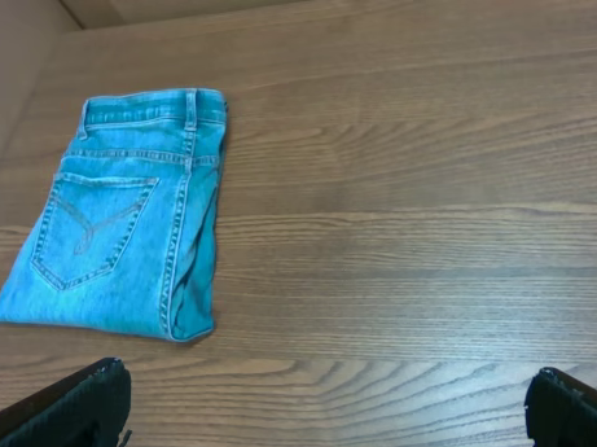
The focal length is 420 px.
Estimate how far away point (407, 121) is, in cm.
51.0
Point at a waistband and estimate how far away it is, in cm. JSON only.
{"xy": [193, 105], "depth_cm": 49.0}
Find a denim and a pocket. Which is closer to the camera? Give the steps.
Denim: at (113, 272), depth ≈ 44.2 cm
Pocket: at (95, 206), depth ≈ 49.4 cm
Depths: 44.2 < 49.4
Answer: denim
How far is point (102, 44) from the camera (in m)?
0.68
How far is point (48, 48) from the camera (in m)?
0.68
